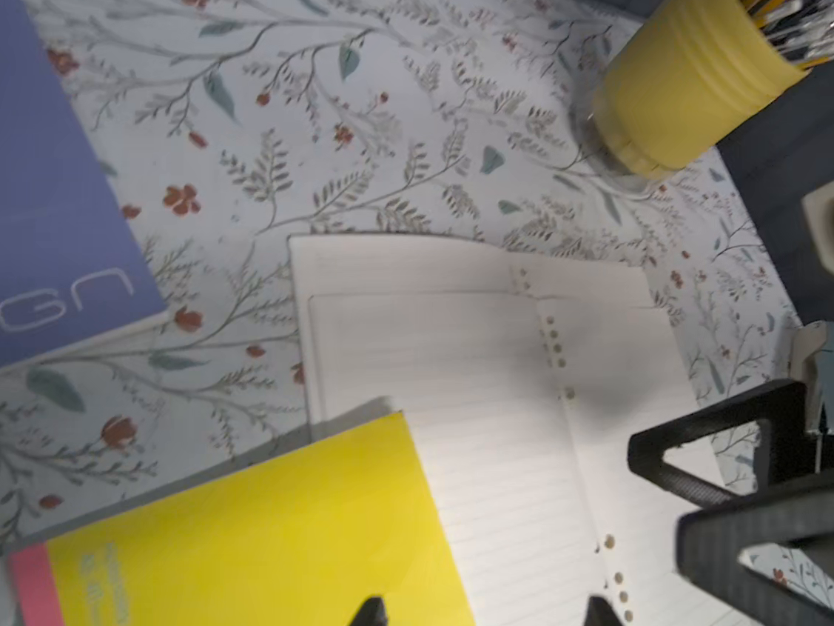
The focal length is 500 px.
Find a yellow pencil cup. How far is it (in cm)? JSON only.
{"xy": [699, 71], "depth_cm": 36.7}
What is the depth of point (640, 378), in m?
0.374
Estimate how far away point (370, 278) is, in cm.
27.8
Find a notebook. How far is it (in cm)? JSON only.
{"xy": [191, 605], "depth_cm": 19.3}
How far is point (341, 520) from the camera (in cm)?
22.9
